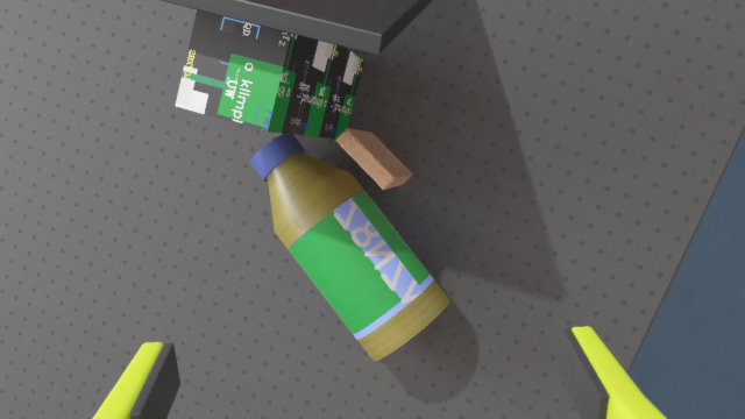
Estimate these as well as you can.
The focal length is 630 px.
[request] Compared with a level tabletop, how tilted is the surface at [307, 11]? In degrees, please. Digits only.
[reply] 64
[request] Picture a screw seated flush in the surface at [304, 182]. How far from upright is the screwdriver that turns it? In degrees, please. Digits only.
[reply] 37
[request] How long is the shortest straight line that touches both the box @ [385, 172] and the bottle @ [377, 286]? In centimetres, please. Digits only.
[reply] 1.3
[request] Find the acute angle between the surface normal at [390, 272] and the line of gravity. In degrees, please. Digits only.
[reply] 36
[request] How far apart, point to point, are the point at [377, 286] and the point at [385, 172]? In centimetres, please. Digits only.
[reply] 6.2
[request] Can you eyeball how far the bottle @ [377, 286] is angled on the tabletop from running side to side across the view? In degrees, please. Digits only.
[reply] 51
